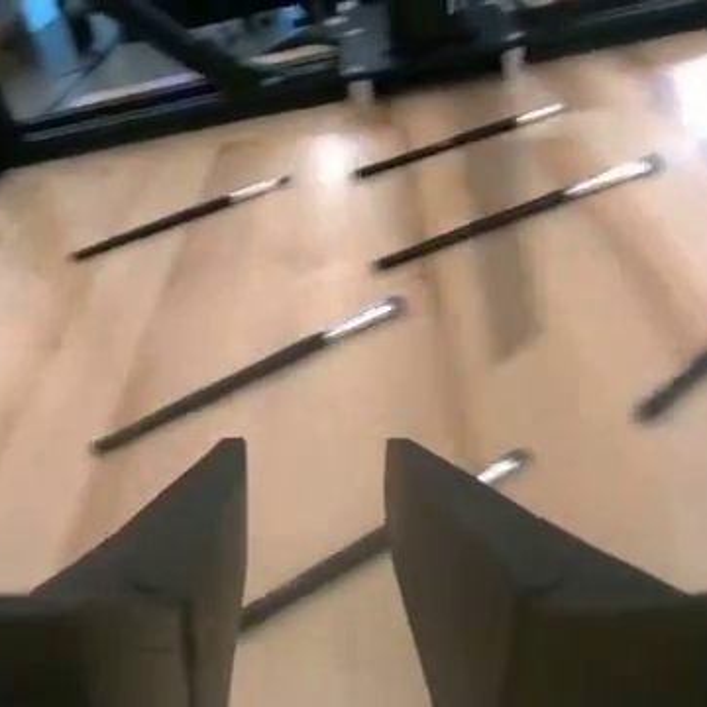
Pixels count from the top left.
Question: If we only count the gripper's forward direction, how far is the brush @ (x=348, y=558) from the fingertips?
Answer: Approximately 5.8 cm

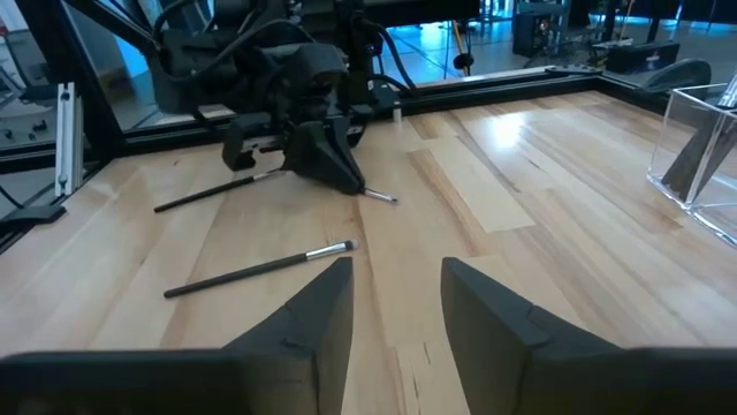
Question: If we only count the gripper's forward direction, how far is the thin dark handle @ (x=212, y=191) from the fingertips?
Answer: Approximately 28.3 cm

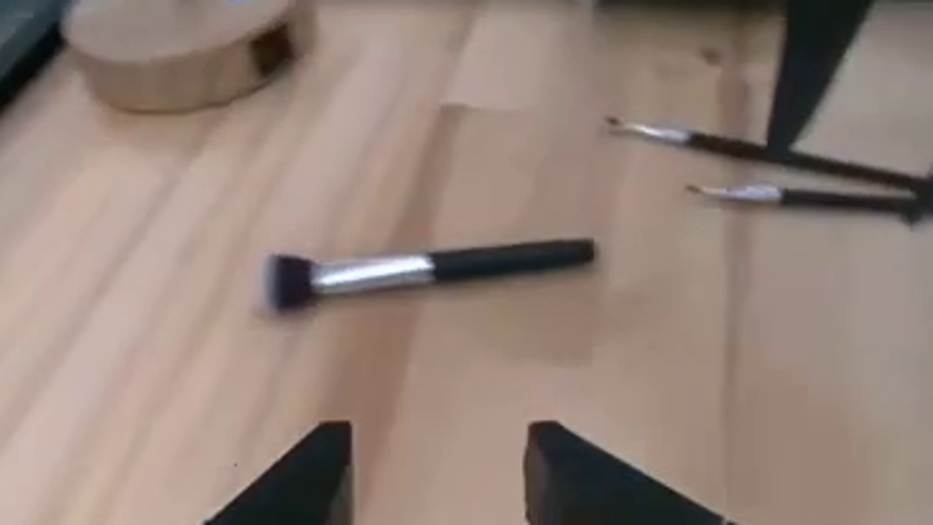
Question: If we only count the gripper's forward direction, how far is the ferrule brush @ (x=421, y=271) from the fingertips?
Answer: Approximately 22.3 cm

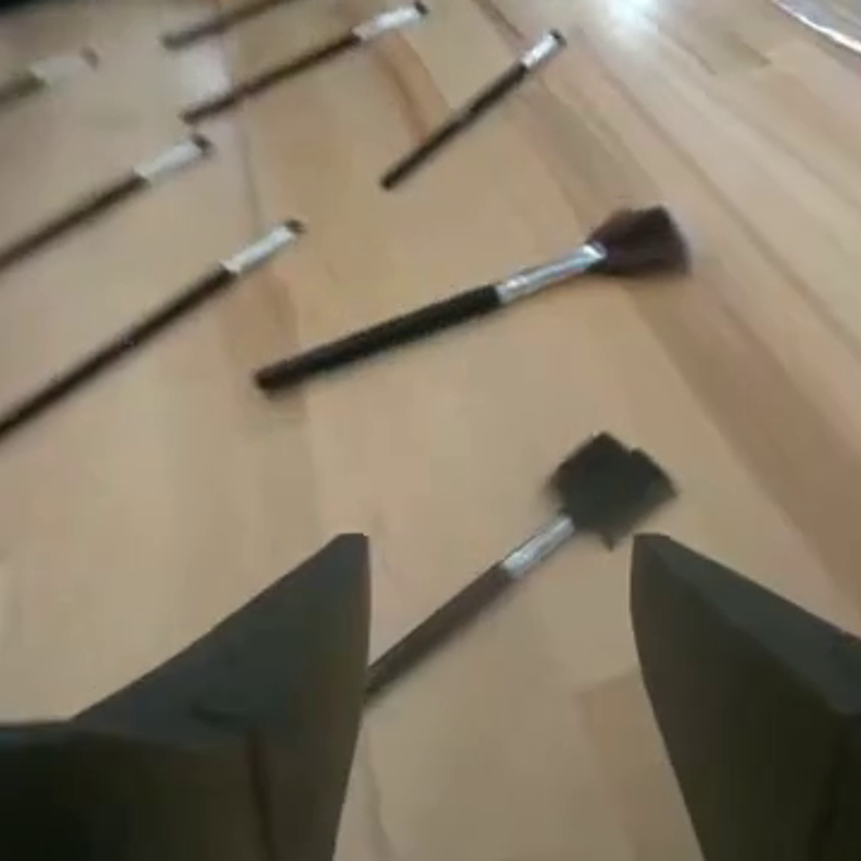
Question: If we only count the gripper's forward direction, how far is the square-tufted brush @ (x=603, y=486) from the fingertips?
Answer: Approximately 9.2 cm

